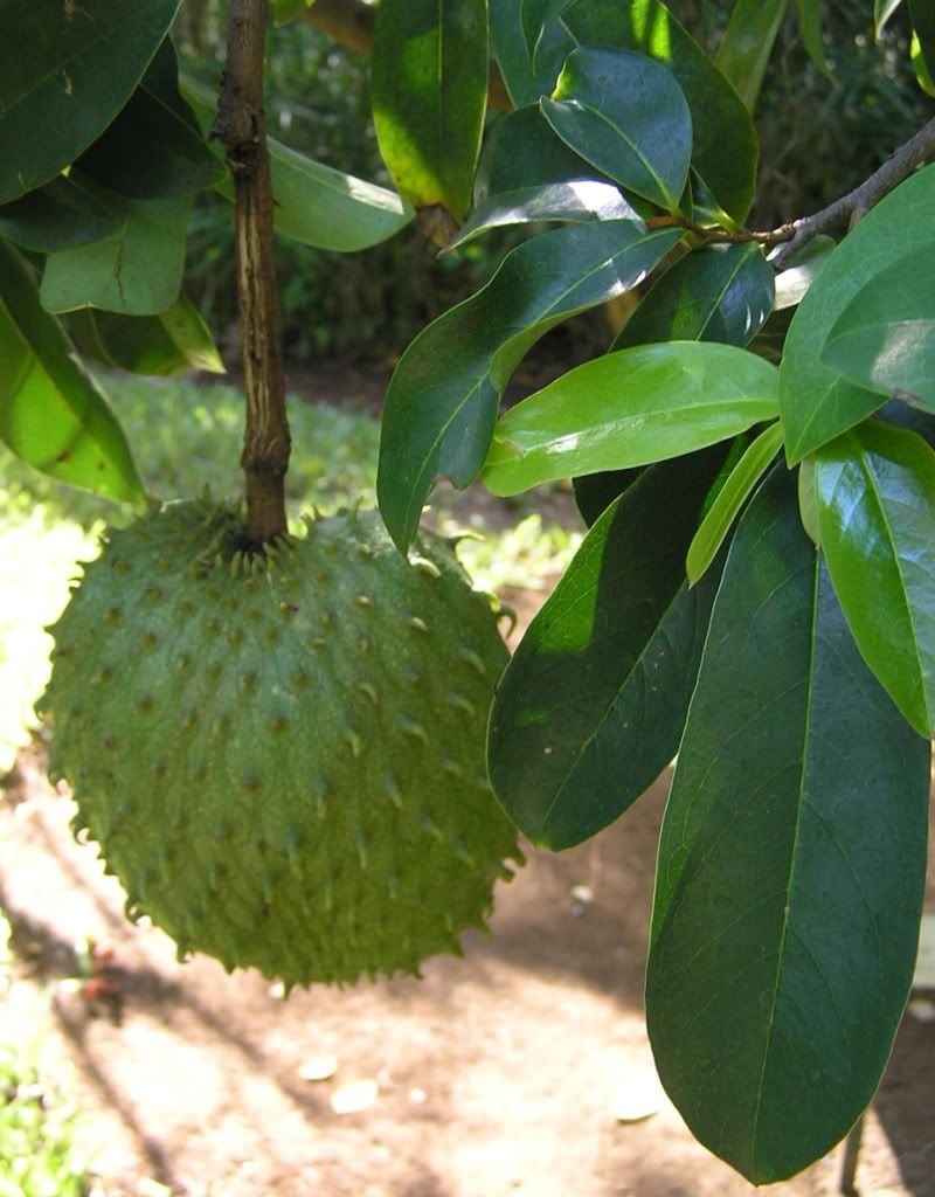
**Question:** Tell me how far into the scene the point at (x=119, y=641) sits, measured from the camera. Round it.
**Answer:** about 59 cm

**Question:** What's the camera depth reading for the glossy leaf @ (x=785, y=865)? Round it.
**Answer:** about 41 cm

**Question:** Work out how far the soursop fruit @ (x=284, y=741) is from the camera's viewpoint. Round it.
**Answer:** about 56 cm

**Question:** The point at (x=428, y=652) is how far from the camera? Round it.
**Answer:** about 58 cm

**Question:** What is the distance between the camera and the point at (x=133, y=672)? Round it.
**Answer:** about 58 cm

